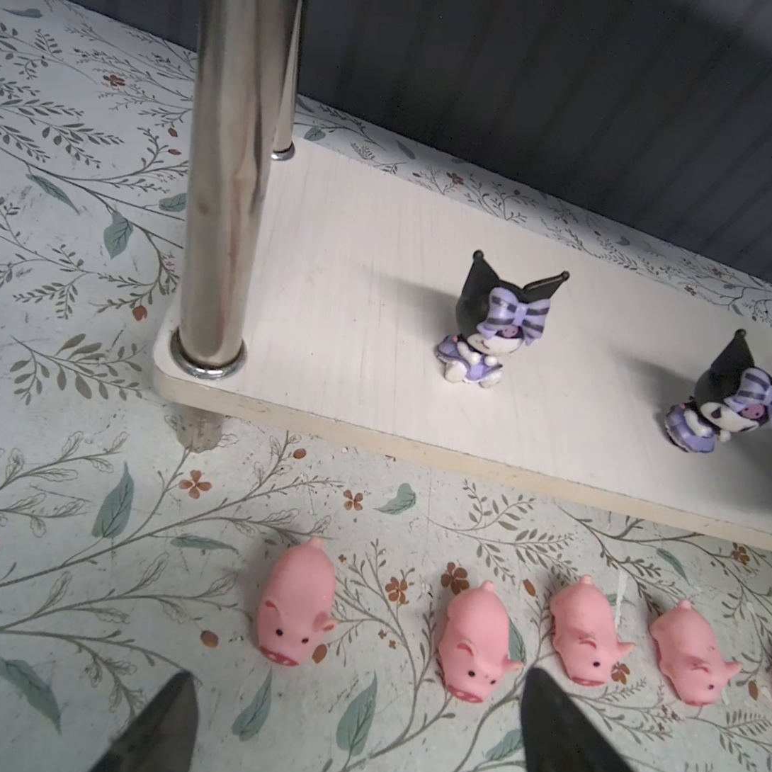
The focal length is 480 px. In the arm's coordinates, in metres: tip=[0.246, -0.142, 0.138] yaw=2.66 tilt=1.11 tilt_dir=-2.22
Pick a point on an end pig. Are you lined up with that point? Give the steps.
End pig: pixel (297, 619)
Going straight down, the gripper lands at: (251, 746)
Error right in the image ≈ 0.010 m
Error up in the image ≈ 0.040 m
Image right, in the arm's axes = (cos(yaw), sin(yaw)) = (cos(2.66), sin(2.66)) = (-0.886, 0.463)
Image up, in the arm's axes = (-sin(yaw), cos(yaw)) = (-0.463, -0.886)
Move = error right × image right + error up × image up = 0.010 × (-0.886, 0.463) + 0.040 × (-0.463, -0.886) = (-0.027, -0.031) m
Target = tip + move = (0.246, -0.142) + (-0.027, -0.031) = (0.219, -0.173) m
Distance to move = √((-0.027)² + (-0.031)²) = 0.041 m
Lined up (within 0.02 m)? 0.041 ≥ 0.02, so no
